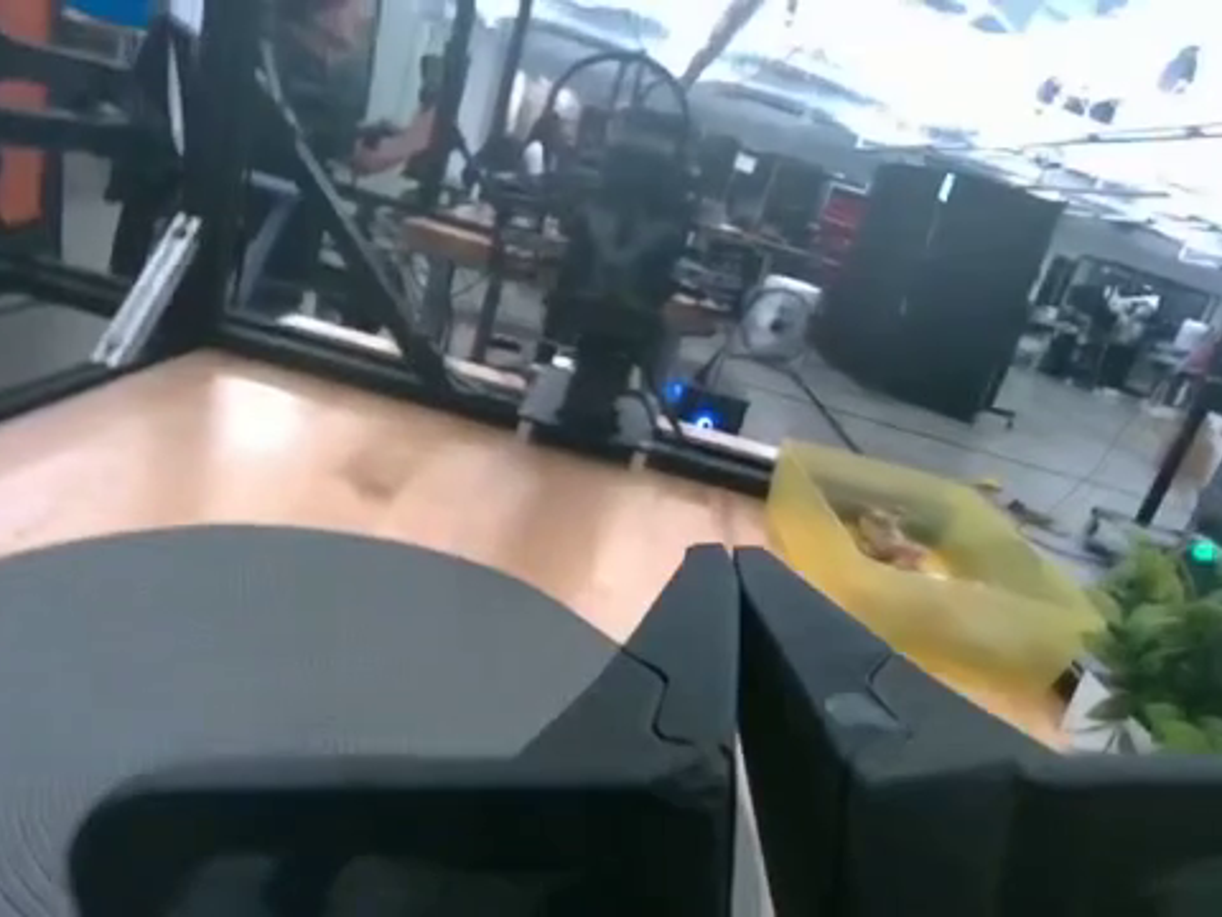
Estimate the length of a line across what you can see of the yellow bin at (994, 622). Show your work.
Physical span ≈ 27.3 cm
Edge pixels: (783, 449), (1062, 670)
Span in the image = √((1062 − 783)² + (670 − 449)²) = 356 px
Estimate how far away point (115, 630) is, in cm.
35.4
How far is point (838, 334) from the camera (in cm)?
505.3
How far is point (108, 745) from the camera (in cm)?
29.7
